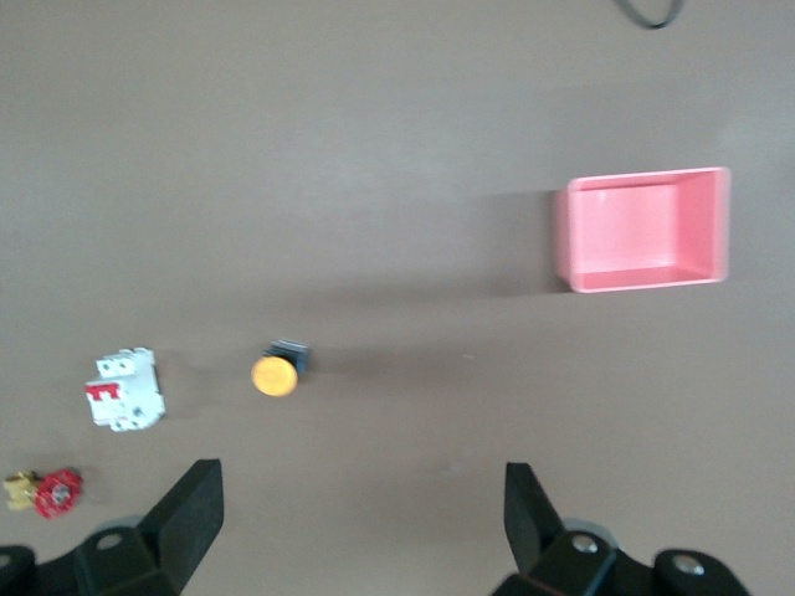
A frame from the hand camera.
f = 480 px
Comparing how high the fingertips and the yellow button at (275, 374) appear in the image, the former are lower.
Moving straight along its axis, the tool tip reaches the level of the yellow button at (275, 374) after 29.5 centimetres.
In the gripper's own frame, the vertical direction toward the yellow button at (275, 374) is down.
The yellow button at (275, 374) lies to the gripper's left.
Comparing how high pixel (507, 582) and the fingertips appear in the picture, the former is lower.
